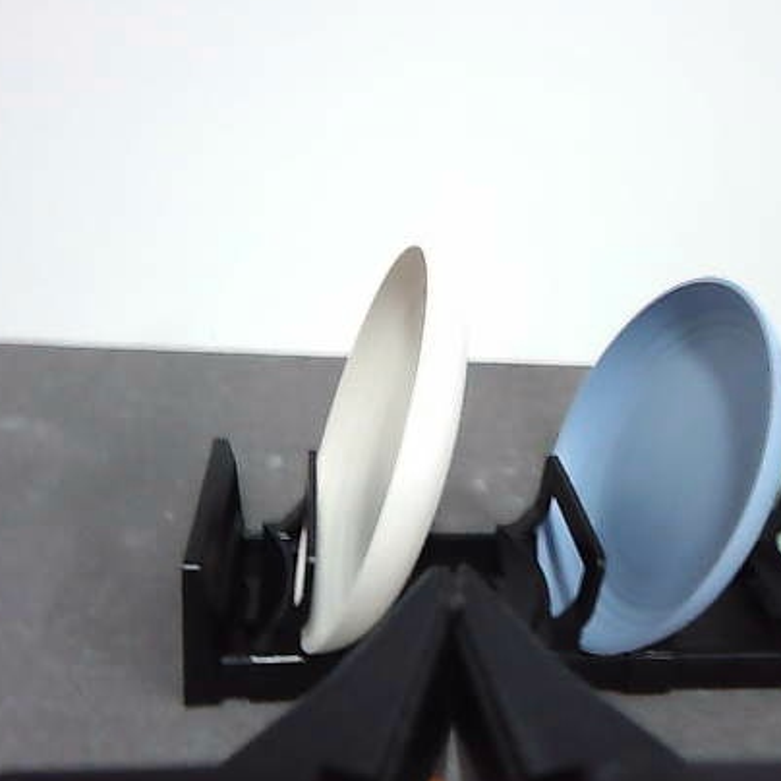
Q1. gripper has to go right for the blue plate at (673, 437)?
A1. yes

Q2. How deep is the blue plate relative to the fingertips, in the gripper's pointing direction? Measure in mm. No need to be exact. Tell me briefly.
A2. About 333mm along the axis.

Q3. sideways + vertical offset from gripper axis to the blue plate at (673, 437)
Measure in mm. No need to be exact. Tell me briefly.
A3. Move 119mm to the right and 104mm down.

